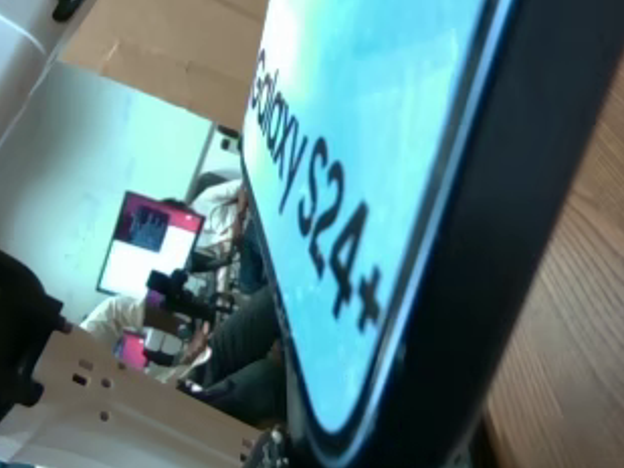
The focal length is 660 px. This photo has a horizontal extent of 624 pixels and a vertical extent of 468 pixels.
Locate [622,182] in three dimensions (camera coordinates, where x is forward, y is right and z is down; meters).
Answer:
(0.486, 0.235, -0.039)

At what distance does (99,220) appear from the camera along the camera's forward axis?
3697 millimetres

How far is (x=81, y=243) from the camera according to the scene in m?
3.713

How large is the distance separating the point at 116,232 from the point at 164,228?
0.192 m

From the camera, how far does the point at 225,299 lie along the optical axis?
2.413 metres

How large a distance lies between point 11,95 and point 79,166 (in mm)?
3628

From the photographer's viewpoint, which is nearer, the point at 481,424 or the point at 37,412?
the point at 37,412

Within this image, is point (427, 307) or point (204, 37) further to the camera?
point (204, 37)

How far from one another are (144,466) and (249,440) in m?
0.062

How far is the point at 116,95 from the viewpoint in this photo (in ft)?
11.828

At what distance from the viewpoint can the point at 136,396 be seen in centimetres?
35.4

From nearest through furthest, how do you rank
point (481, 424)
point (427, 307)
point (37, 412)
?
point (427, 307), point (37, 412), point (481, 424)

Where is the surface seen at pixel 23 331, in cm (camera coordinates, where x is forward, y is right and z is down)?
(32.4, -14.1, 4.8)

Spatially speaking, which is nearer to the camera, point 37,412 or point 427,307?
point 427,307

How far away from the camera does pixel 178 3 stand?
78.9 cm

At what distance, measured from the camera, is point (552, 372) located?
1.618ft

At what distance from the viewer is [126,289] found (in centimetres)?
267.7

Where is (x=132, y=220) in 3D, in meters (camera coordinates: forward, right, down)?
(2.679, -0.725, -0.054)

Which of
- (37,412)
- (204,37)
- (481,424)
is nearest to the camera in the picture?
(37,412)

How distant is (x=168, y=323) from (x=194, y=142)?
1.622m

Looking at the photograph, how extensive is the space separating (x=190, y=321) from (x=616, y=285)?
200.4 cm

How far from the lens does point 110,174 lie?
12.041ft

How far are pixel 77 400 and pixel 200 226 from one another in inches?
97.27
